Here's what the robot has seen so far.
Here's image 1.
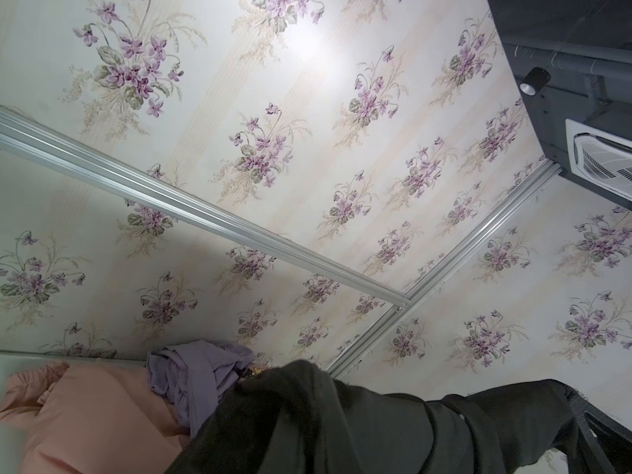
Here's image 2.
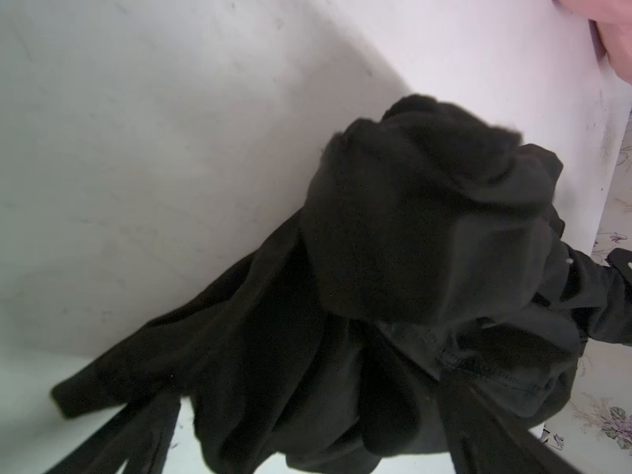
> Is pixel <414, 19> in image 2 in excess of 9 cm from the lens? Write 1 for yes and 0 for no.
1
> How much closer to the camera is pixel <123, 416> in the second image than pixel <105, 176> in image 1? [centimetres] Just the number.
27.0
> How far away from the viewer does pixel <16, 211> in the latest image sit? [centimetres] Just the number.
7.1
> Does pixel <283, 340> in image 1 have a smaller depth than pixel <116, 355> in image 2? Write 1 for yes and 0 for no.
0
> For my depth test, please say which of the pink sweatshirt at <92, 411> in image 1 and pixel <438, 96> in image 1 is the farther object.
pixel <438, 96> in image 1
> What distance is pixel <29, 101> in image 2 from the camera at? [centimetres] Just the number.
6.8
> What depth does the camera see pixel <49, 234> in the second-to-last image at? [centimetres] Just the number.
42.2
